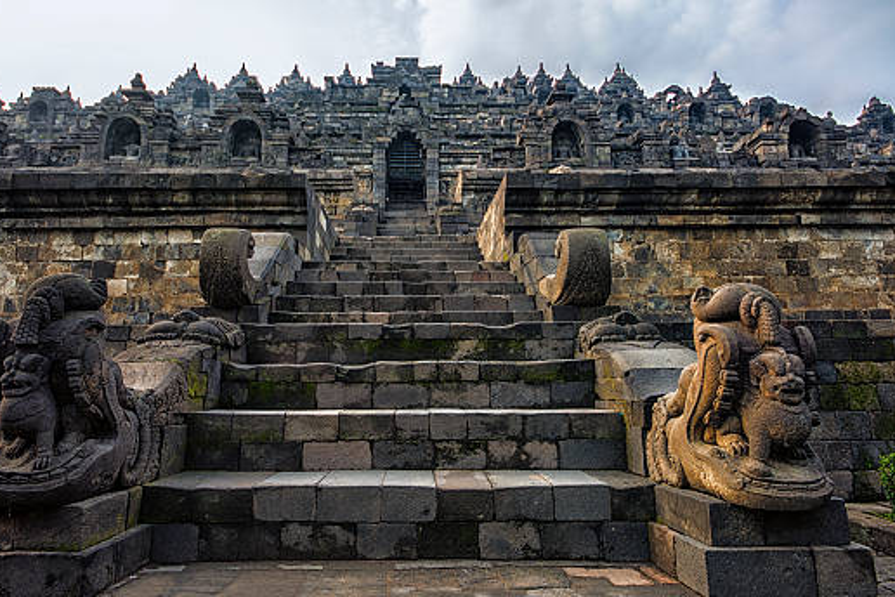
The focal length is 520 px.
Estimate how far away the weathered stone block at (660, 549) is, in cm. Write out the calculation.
Opposite edges: (661, 524), (664, 573)
Physical size ~ 30.5 cm
Size in pixels = sqrt((664 - 661)**2 + (573 - 524)**2) = 49 px
Depth = focal length * physical size / size in pixels = 520 * 30.5 / 49 = 323.7 cm
